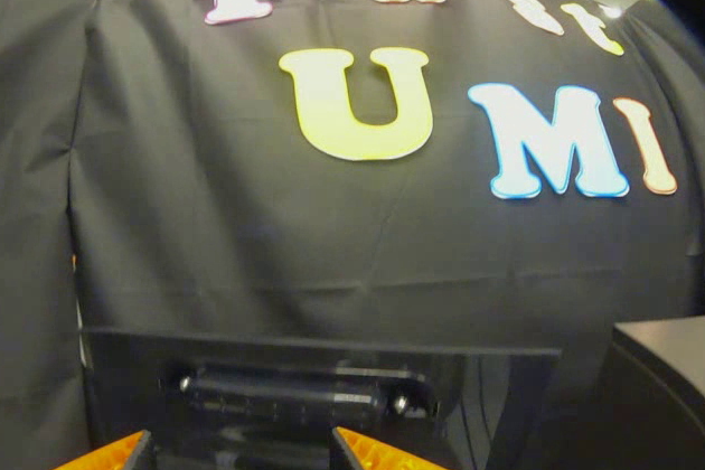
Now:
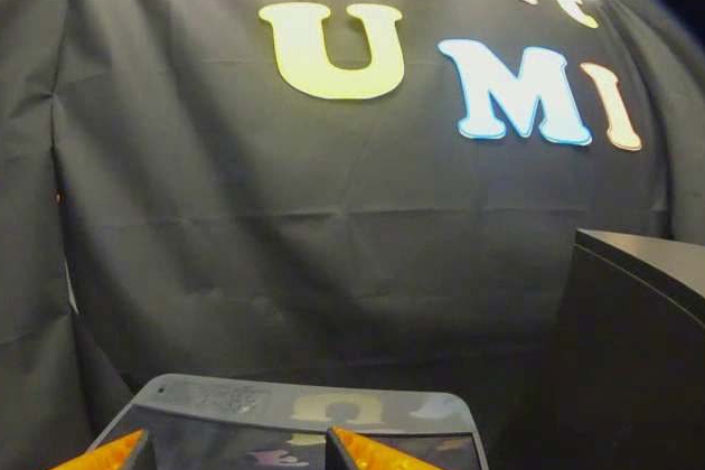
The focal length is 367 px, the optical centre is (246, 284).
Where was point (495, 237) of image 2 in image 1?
[527, 306]
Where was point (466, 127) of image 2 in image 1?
[499, 185]
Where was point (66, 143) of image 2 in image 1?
[82, 203]
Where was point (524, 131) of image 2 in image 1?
[559, 186]
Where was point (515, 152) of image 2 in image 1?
[550, 211]
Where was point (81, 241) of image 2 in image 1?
[95, 304]
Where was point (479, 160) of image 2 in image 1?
[512, 222]
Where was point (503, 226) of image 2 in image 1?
[535, 294]
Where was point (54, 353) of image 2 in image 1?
[63, 412]
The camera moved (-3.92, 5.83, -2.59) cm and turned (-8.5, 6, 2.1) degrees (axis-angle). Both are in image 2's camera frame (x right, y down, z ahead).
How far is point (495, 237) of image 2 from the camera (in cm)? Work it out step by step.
Same point in image 1: (527, 306)
Lens distortion: too large to triangulate
Depth ~ 66.0 cm
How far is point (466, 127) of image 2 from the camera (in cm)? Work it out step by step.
Same point in image 1: (499, 185)
Lens distortion: too large to triangulate
Depth ~ 61.3 cm
